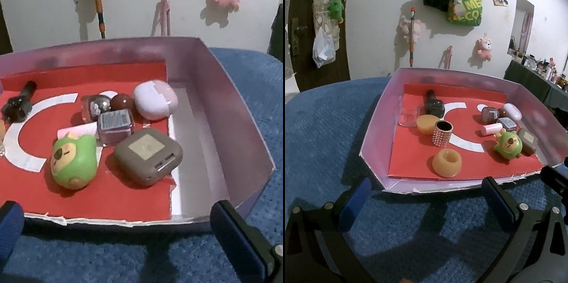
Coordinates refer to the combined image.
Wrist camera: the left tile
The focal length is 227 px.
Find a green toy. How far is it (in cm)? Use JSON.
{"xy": [75, 162], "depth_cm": 16.8}
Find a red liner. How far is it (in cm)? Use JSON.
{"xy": [115, 199], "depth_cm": 17.4}
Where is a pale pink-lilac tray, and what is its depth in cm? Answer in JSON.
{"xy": [237, 110], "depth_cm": 15.1}
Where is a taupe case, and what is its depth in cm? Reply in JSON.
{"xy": [149, 157], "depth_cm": 17.7}
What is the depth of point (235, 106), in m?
0.155
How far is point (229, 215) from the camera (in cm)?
8.7
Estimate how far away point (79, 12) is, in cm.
125.0
